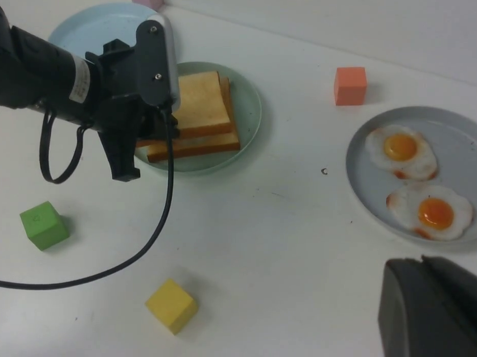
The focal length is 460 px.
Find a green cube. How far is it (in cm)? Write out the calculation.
Position in the image: (46, 231)
Opposite edges: (34, 207), (53, 245)
Apparent span = √((53 − 34)² + (245 − 207)²) = 42 px
Actual span ≈ 4.7 cm
Distance = focal length × actual span ÷ apparent span = 460 × 4.7 ÷ 42 = 51.5 cm
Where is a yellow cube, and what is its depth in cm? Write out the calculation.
Position in the image: (171, 305)
Opposite edges: (156, 291), (188, 321)
Apparent span = √((188 − 156)² + (321 − 291)²) = 44 px
Actual span ≈ 4.5 cm
Distance = focal length × actual span ÷ apparent span = 460 × 4.5 ÷ 44 = 47.0 cm
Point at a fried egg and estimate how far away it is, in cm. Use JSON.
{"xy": [430, 209], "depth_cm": 51.6}
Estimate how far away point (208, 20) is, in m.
0.727
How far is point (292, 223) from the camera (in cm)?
53.1
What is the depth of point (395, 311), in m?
0.091
